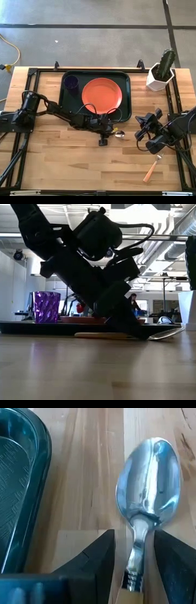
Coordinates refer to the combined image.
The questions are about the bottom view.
the spoon at x=147, y=495 alignment move from the gripper's centerline: 0.006 meters right; 0.027 meters up
